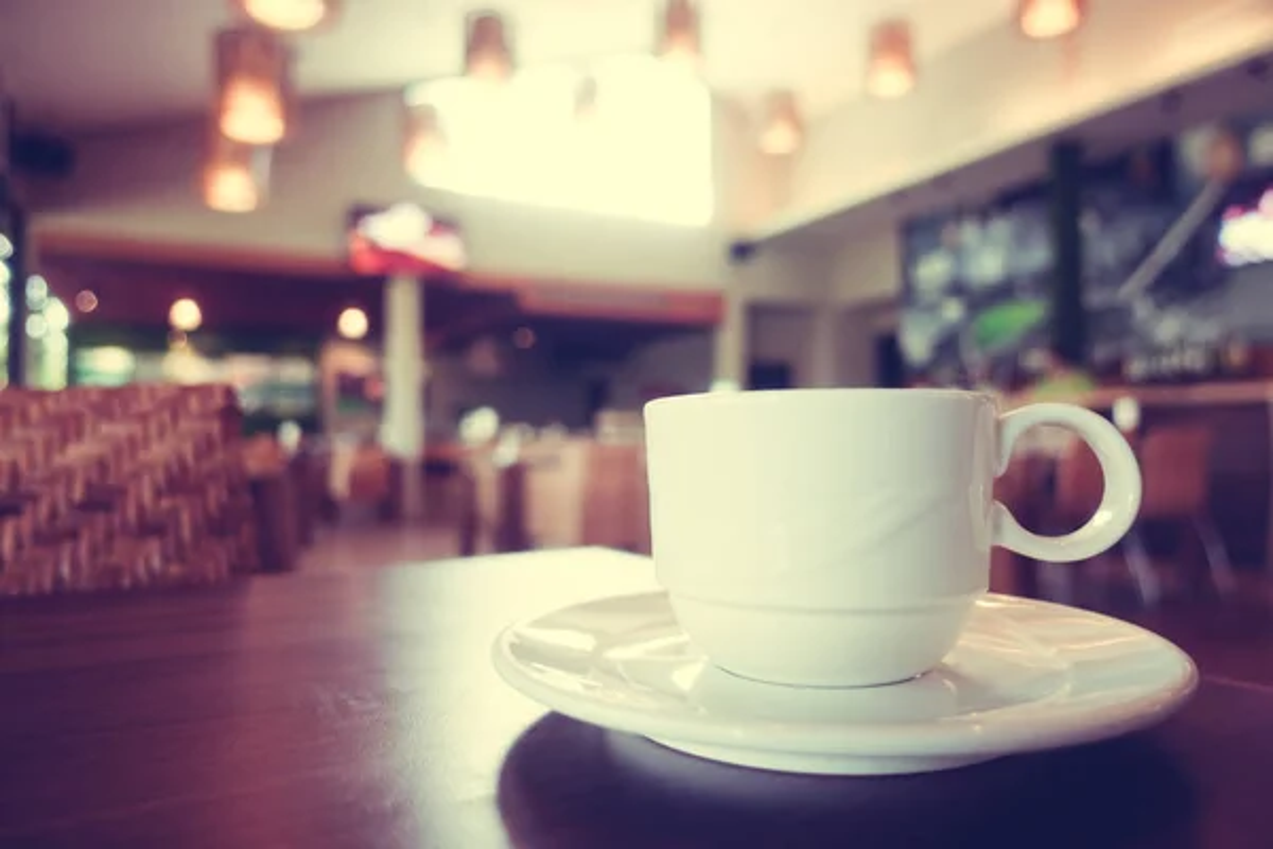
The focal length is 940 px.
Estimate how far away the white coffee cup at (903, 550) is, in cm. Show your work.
Endpoints: (650, 504), (1140, 504)
Physical size ≈ 21.7 cm
Apparent size = 1140 - 650 = 490 px
Distance = focal length × physical size / apparent size = 940 × 21.7 / 490 = 41.6 cm
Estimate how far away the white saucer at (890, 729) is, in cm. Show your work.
Endpoints: (497, 672), (1195, 681)
Physical size ≈ 29.5 cm
Apparent size = √((1195 - 497)² + (681 - 672)²) = 698 px
Distance = focal length × physical size / apparent size = 940 × 29.5 / 698 = 39.7 cm
